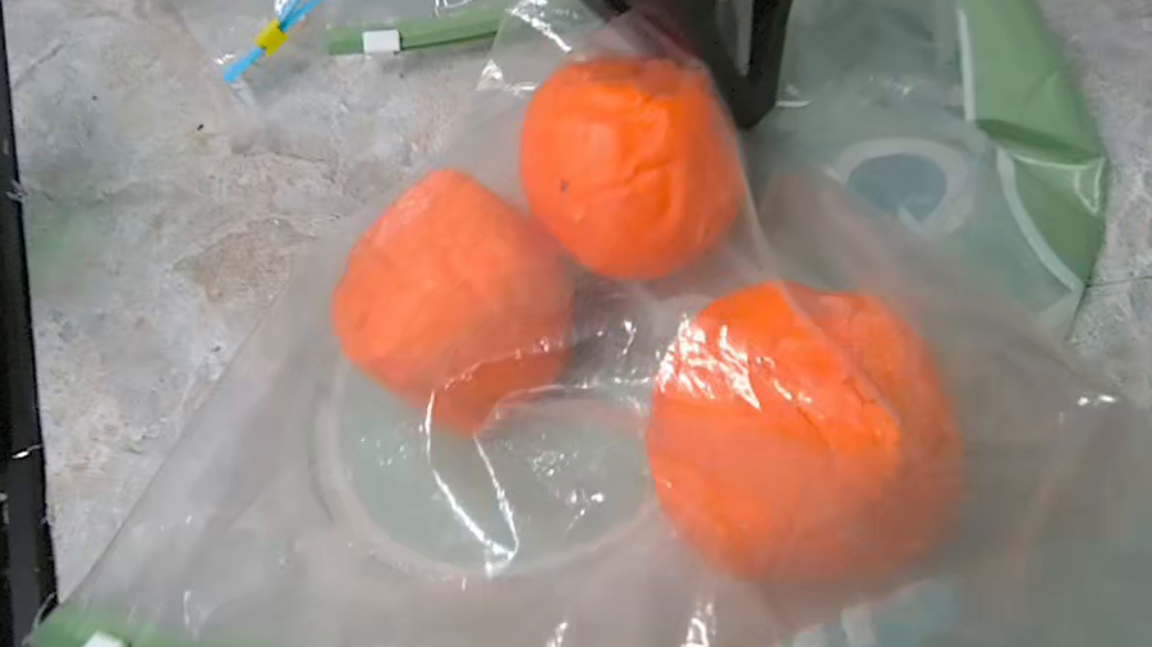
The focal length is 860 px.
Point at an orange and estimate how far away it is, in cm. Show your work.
Position in the image: (457, 284)
Opposite edges: (366, 230), (553, 380)
Size in the image = √((553 - 366)² + (380 - 230)²) = 240 px
Actual size ≈ 6.3 cm
Distance from the camera = focal length · actual size / size in the image = 860 · 6.3 / 240 = 22.6 cm
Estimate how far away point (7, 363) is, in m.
0.308
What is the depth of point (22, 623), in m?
0.244
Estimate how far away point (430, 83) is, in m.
0.351
